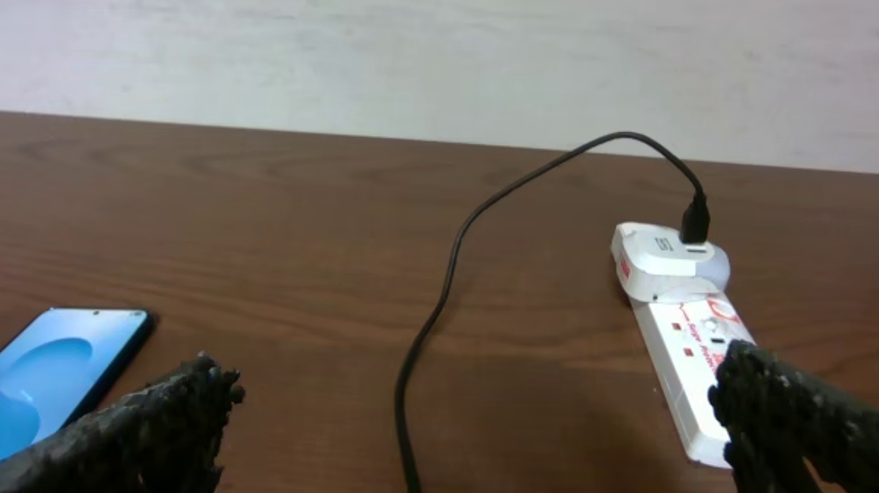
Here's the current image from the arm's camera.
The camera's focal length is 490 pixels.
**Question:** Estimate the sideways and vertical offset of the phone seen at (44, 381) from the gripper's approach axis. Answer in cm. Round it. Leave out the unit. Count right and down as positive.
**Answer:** (-24, 13)

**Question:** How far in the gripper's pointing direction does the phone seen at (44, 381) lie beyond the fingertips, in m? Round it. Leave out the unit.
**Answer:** 0.14

